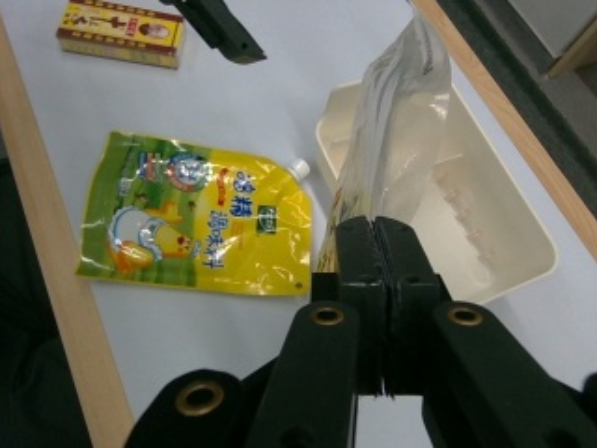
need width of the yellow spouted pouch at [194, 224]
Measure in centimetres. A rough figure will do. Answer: Approximately 14 centimetres.
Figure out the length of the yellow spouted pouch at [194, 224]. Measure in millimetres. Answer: Approximately 200 millimetres.
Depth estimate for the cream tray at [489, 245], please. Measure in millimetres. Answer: Approximately 422 millimetres.
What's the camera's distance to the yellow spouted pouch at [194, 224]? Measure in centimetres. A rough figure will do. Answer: Approximately 38 centimetres.
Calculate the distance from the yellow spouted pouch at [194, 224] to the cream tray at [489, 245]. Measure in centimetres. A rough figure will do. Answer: Approximately 30 centimetres.
